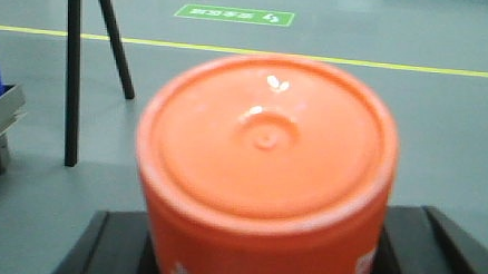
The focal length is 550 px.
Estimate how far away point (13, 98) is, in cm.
190.3
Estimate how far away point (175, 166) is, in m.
0.08
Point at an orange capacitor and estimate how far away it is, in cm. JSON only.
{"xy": [266, 182], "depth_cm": 8.2}
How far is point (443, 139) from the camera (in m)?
2.09
